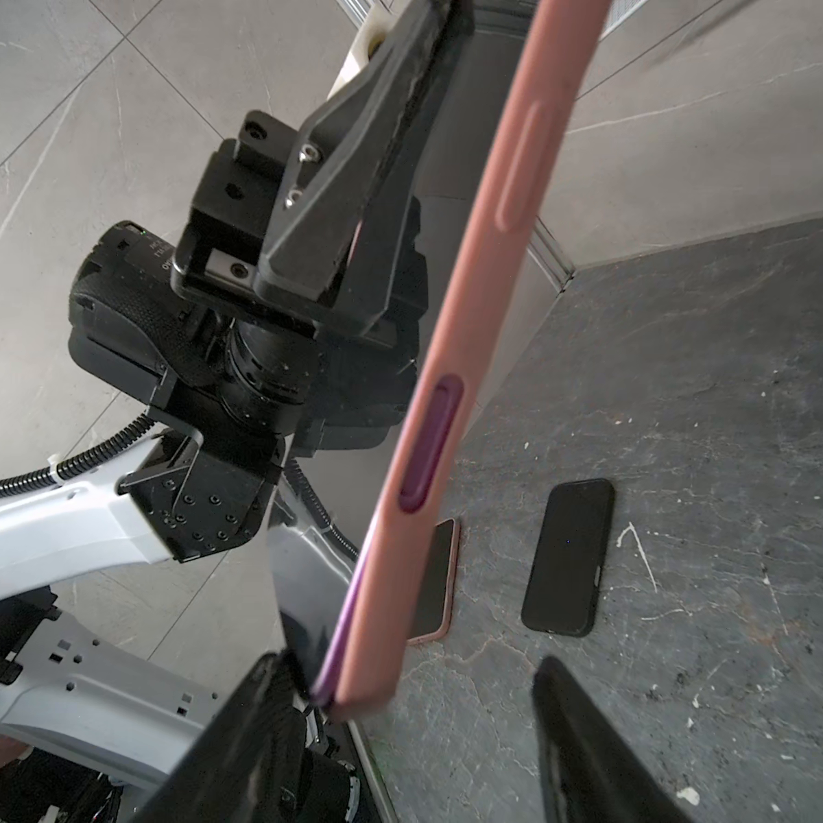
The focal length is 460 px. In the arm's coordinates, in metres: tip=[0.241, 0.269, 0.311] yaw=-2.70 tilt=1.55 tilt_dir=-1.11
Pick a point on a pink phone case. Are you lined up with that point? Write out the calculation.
Pink phone case: pixel (555, 55)
Going straight down, the gripper lands at: (405, 675)
Offset right in the picture ≈ 0.084 m
Offset up in the picture ≈ 0.022 m
Picture right, in the arm's axes = (cos(yaw), sin(yaw)) = (cos(-2.70), sin(-2.70)) = (-0.904, -0.427)
Picture up, in the arm's axes = (-sin(yaw), cos(yaw)) = (0.427, -0.904)
Move = offset right · picture right + offset up · picture up = 0.084 · (-0.904, -0.427) + 0.022 · (0.427, -0.904) = (-0.067, -0.056) m
Target = tip + move = (0.241, 0.269) + (-0.067, -0.056) = (0.174, 0.213) m
Length of the move = √((-0.067)² + (-0.056)²) = 0.087 m
Lined up (within 0.02 m)? 0.087 ≥ 0.02, so no
